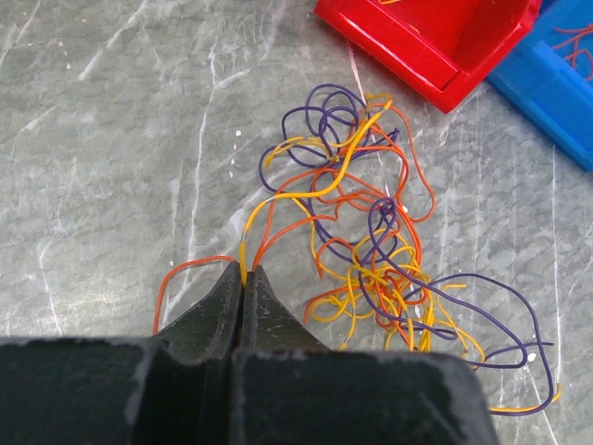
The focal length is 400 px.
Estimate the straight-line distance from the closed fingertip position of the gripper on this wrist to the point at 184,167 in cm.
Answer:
12.1

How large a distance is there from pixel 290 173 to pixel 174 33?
0.12 metres

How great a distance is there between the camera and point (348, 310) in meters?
0.26

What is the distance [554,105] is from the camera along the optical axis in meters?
0.32

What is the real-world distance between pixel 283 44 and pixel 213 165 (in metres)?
0.11

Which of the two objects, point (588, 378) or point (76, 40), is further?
point (588, 378)

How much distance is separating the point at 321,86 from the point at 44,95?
0.18 metres

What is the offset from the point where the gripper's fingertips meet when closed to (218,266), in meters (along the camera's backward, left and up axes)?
(-0.090, 0.029, -0.008)

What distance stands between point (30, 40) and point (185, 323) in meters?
0.24

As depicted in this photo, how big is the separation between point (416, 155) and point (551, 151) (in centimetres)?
13.9

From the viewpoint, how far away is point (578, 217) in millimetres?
351

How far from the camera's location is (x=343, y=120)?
290 mm

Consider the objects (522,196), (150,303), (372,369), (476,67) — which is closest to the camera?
(372,369)

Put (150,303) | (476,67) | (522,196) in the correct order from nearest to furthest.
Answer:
(150,303) → (476,67) → (522,196)

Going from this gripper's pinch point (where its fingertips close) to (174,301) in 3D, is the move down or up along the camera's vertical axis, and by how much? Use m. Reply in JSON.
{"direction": "down", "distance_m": 0.027}

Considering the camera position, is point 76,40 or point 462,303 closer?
point 76,40

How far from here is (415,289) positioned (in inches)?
10.84

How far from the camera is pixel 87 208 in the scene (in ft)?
0.72

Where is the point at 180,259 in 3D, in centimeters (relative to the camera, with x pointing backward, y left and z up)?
(-23.1, 6.9, -2.2)

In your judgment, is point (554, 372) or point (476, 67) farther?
point (554, 372)

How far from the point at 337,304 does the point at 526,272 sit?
162 mm

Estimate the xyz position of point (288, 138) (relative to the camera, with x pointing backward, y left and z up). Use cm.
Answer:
(-27.4, 0.6, 5.7)

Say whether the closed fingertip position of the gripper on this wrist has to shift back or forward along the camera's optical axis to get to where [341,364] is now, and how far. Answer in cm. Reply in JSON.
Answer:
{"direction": "back", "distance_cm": 11.5}

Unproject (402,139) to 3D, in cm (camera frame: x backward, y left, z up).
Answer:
(-30.7, -7.9, 6.2)

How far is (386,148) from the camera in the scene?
294mm

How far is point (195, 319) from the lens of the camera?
0.09m

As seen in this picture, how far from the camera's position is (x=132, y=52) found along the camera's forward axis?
0.820 feet
